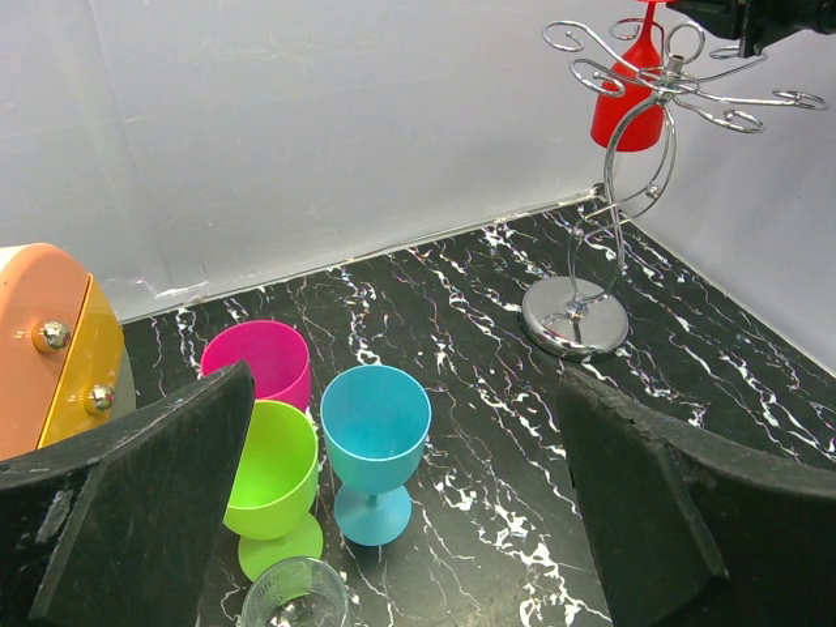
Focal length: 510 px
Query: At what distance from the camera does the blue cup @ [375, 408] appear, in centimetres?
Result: 42.7 centimetres
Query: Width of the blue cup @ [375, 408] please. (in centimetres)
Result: 6.6 centimetres
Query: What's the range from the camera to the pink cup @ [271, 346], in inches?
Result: 17.4 inches
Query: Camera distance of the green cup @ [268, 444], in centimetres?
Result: 38.2 centimetres
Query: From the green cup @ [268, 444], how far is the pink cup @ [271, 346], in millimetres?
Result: 92 millimetres
